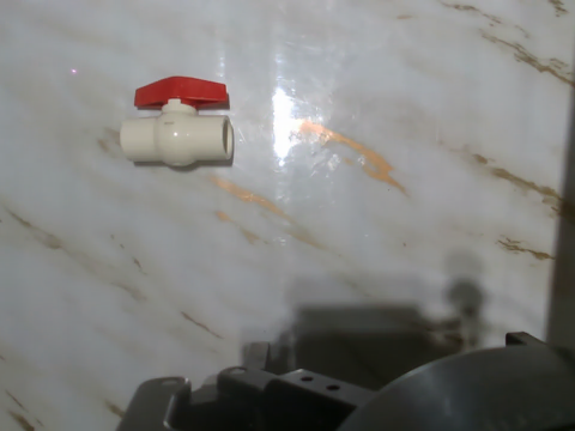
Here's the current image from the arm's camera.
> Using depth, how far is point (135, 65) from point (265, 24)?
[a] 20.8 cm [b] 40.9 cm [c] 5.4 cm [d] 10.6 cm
d
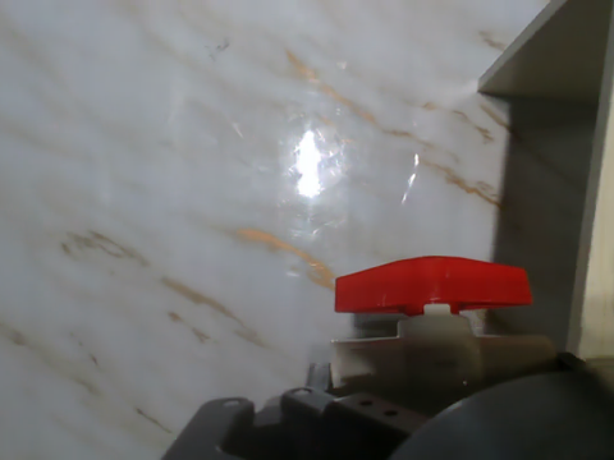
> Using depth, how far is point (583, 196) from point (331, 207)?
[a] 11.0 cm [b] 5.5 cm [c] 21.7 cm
c
